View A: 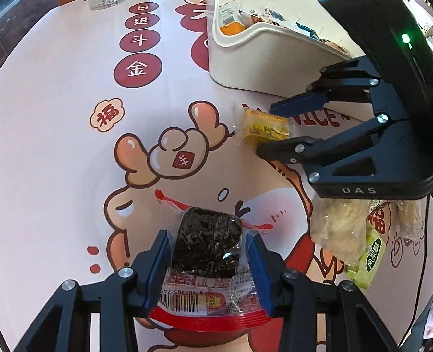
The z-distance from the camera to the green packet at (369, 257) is 5.7 in.
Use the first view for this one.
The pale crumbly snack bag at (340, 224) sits 5.2 in from the camera.
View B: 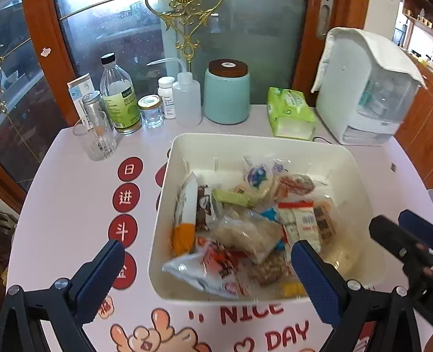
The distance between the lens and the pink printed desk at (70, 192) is 13.3 in.
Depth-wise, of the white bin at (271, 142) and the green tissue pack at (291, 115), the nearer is the white bin.
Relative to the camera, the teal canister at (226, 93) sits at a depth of 15.5 in.
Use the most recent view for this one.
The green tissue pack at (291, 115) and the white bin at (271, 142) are 5.3 in apart.
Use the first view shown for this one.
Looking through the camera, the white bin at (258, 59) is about 5.9 in away.
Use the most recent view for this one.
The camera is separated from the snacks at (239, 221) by 10.1 in.
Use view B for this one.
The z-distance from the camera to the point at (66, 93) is 15.3 in.
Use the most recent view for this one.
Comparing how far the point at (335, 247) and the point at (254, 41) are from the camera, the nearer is the point at (335, 247).
